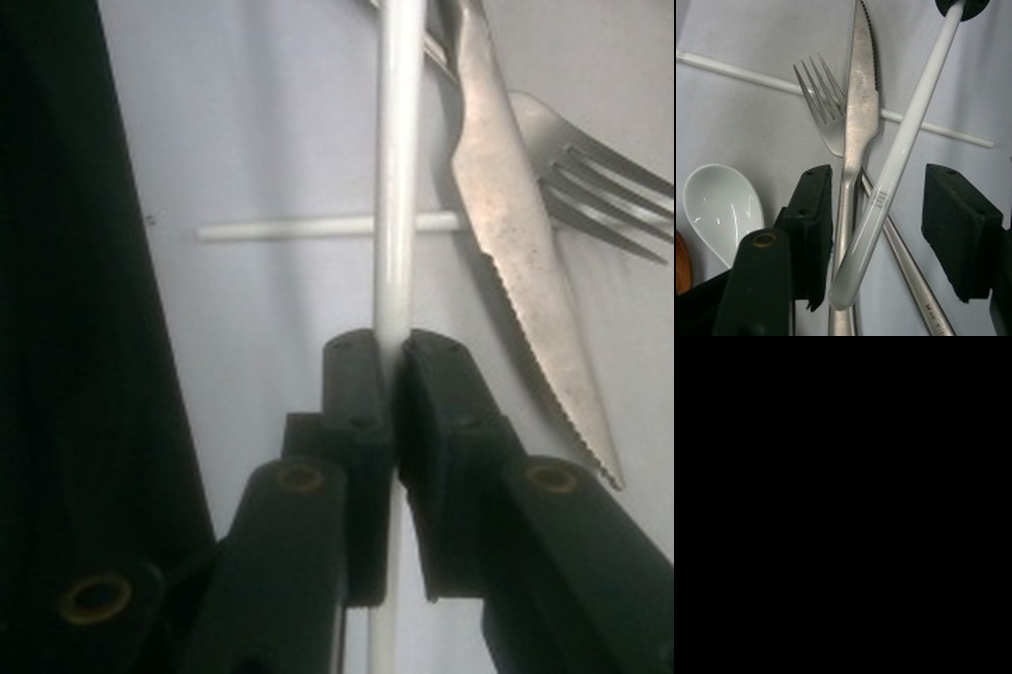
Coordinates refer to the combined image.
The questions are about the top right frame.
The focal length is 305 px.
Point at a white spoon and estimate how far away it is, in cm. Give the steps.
Pixel: (721, 206)
Edge pixels: (697, 233), (749, 182)
Apparent size = sqrt((749 - 697)^2 + (233 - 182)^2) = 73 px
Actual size ≈ 4.2 cm
Depth = focal length * actual size / apparent size = 305 * 4.2 / 73 = 17.5 cm
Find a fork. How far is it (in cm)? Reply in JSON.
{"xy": [827, 105], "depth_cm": 19.5}
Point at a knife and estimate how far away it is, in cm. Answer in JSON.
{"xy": [861, 105], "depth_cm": 18.6}
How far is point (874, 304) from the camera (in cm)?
17.0
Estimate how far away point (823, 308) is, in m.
0.172
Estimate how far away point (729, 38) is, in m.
0.216
